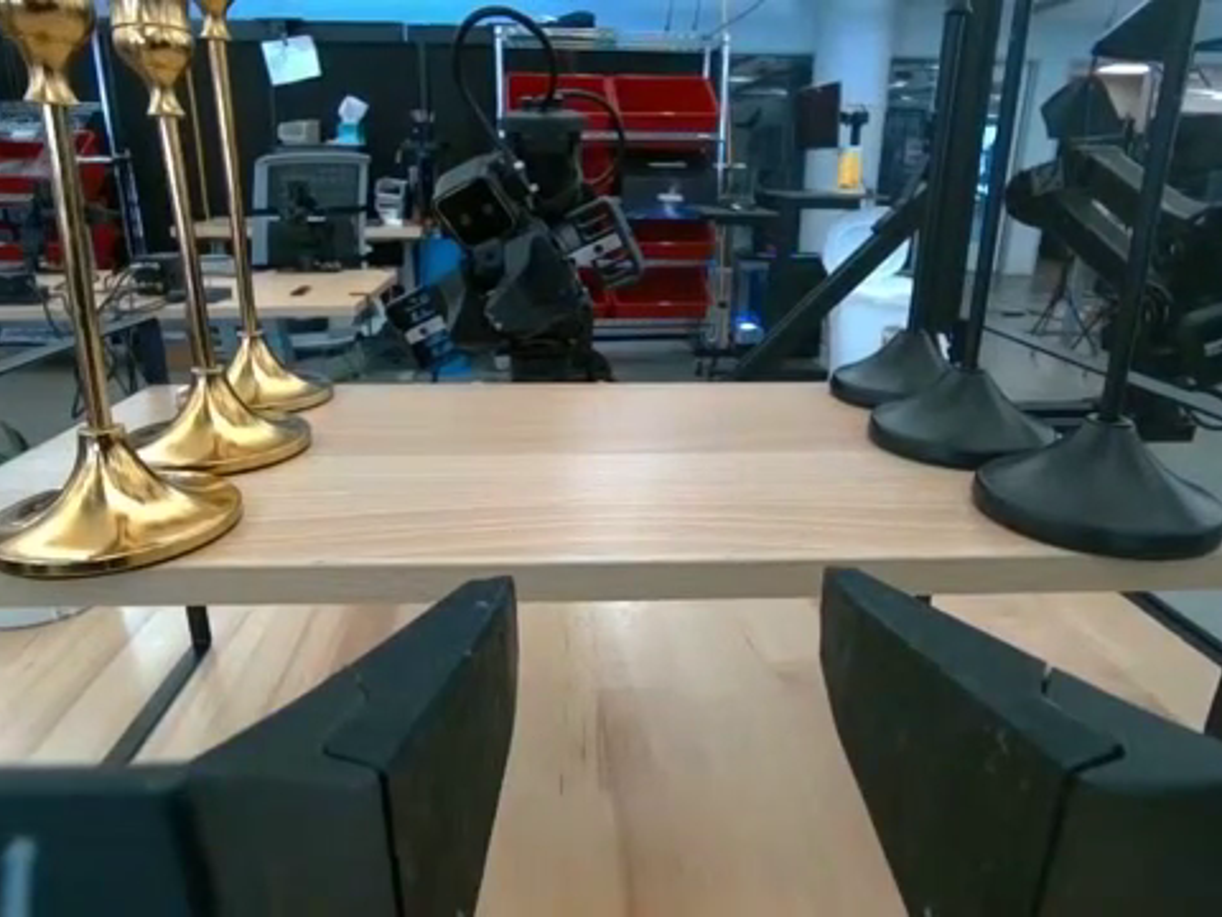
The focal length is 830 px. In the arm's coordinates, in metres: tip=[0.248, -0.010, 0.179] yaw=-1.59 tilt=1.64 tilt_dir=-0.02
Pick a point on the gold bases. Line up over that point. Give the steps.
Gold bases: pixel (110, 510)
Going straight down, the gripper lands at: (664, 880)
Offset right in the image ~ -0.141 m
Offset up in the image ~ 0.107 m
Image right, in the arm's axes = (cos(yaw), sin(yaw)) = (cos(-1.59), sin(-1.59)) = (-0.019, -1.000)
Image up, in the arm's axes = (-sin(yaw), cos(yaw)) = (1.000, -0.019)
Move = offset right * image right + offset up * image up = -0.141 * (-0.019, -1.000) + 0.107 * (1.000, -0.019) = (0.110, 0.139) m
Goal = tip + move = (0.248, -0.010) + (0.110, 0.139) = (0.358, 0.129) m
Distance to move = sqrt(0.110**2 + 0.139**2) = 0.177 m
Lined up to begin with (within 0.02 m)? 0.177 >= 0.02, so no
